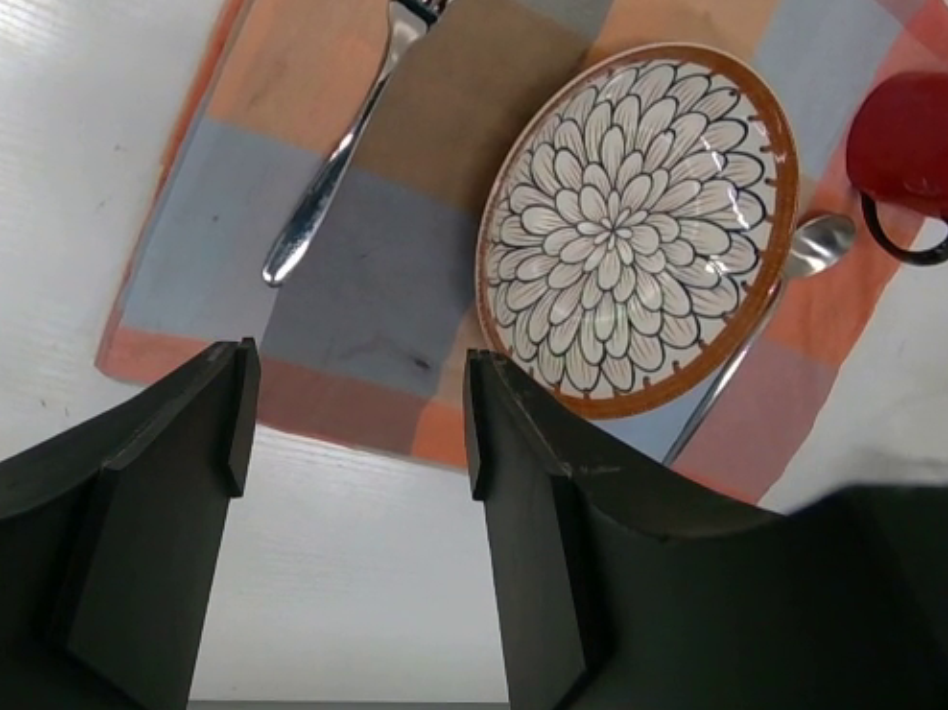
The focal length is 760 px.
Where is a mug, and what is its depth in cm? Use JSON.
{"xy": [920, 148], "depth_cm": 43.2}
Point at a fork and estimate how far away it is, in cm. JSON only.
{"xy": [367, 100], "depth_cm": 34.7}
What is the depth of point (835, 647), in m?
0.035
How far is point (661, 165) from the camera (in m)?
0.419
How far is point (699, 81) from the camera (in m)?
0.390
